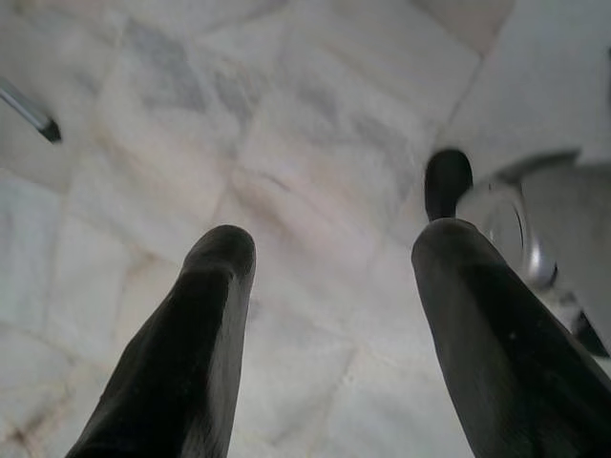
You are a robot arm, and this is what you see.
distance from camera to pixel <596, 55>, in millimeters? No need to be exact. Answer: 523 millimetres
From the camera's point of view, is pixel <261, 440> or pixel <308, 53> farther away? Answer: Pixel <261, 440>
Looking at this photo, what's the depth of pixel <111, 228>, in millimeters? No need to be exact. Answer: 663 millimetres
How far off is pixel <76, 105> from pixel <332, 323>, in millimeters? No need to be exact. Answer: 559 millimetres
Is pixel <76, 105> less than 1000 millimetres away from where the picture was taken? Answer: Yes
What depth would a depth sensor at the camera report for pixel <164, 198>, in millimeters? No need to be exact. Answer: 639 millimetres
